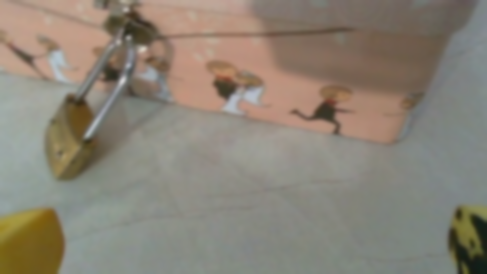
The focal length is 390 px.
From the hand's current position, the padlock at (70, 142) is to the left.
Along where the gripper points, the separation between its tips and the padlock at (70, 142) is 6.8 centimetres.
